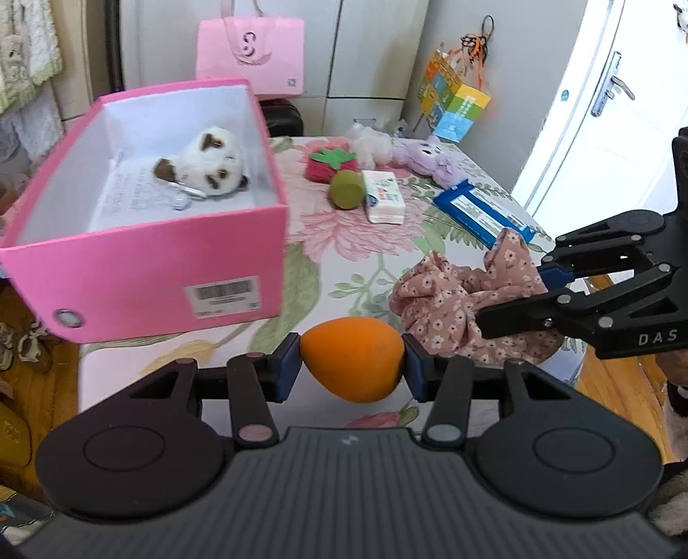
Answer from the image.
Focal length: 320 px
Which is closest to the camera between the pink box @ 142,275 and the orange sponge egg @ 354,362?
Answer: The orange sponge egg sits closer.
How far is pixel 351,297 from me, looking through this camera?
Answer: The depth is 11.0 inches.
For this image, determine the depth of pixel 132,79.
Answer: About 27.5 inches from the camera.
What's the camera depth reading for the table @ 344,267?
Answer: It's about 11.9 inches away.
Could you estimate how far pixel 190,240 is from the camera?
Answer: About 6.4 inches.
